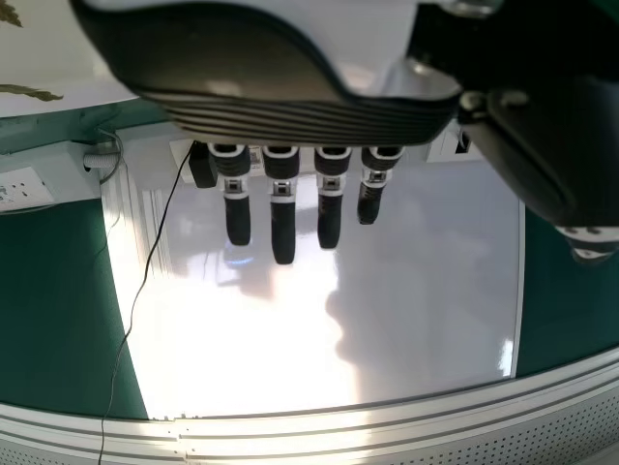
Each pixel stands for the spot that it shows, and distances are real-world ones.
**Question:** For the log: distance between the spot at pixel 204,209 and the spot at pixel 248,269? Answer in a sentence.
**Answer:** The straight-line distance between the spot at pixel 204,209 and the spot at pixel 248,269 is 11.2 cm.

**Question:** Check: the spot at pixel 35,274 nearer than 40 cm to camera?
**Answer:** No

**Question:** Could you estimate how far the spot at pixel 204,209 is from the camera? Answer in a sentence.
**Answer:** The spot at pixel 204,209 is at a depth of 54.9 cm.

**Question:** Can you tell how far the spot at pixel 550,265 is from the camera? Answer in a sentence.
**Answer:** The spot at pixel 550,265 sits 60.6 cm from the camera.

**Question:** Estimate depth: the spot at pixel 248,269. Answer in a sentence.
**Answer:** The spot at pixel 248,269 has a depth from the camera of 56.6 cm.

